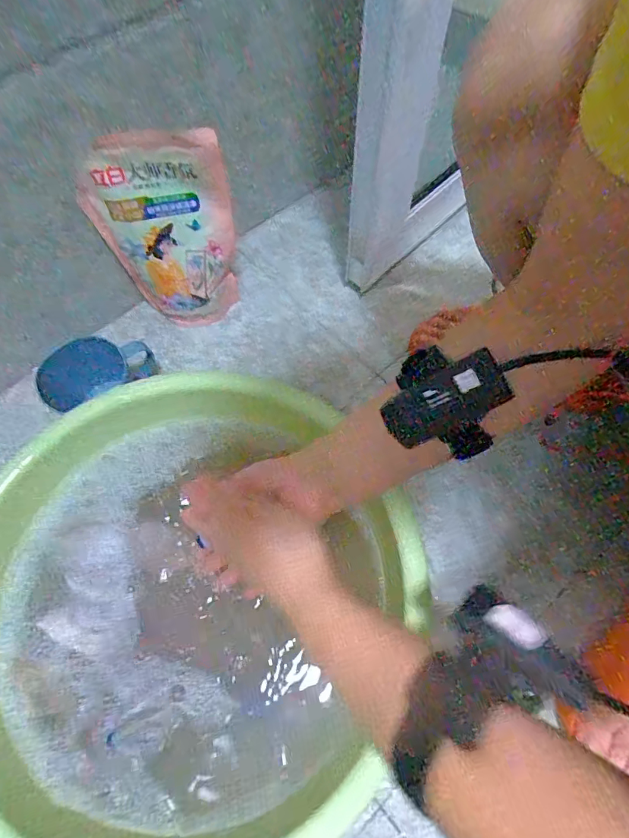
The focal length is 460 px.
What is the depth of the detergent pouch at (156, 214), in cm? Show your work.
Edge pixels: (185, 130), (185, 325)
Real size ≈ 20.9 cm
Size in the image = 325 − 130 = 195 px
Depth = focal length × real size / size in the image = 460 × 20.9 / 195 = 49.3 cm
